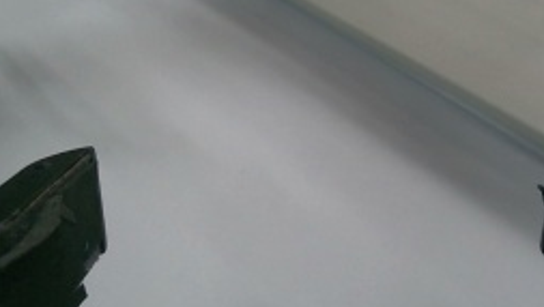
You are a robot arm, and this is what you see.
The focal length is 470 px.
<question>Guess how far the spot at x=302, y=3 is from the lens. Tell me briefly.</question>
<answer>Depth: 327 mm.</answer>
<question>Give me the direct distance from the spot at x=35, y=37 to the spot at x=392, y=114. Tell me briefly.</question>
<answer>approx 265 mm</answer>
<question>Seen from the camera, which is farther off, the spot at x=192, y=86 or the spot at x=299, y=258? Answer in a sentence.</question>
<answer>I'd go with the spot at x=192, y=86.</answer>
